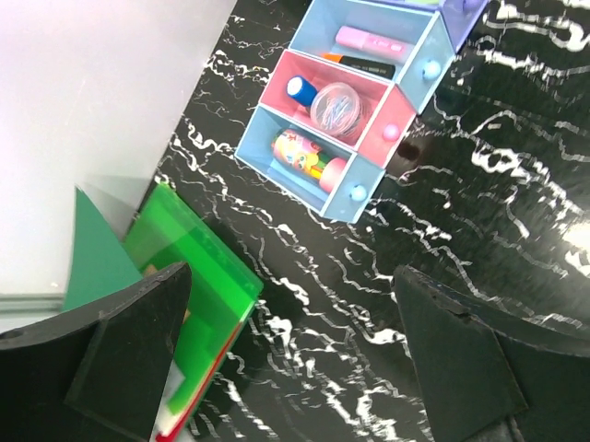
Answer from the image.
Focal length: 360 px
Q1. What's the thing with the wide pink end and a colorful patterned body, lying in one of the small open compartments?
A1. It's a small bottle-like container with a colorful printed body and a pink end.

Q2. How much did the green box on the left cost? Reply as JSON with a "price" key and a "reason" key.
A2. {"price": null, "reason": "can't tell the price from a photo"}

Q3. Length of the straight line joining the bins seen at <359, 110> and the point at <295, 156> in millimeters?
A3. Around 93 mm

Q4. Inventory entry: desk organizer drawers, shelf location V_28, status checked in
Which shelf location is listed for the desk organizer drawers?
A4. The listed shelf location is V_28.

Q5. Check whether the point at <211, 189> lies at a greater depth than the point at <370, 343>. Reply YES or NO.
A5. YES

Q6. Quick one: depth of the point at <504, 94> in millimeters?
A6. Around 361 mm

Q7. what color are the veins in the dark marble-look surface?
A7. The veins are white.

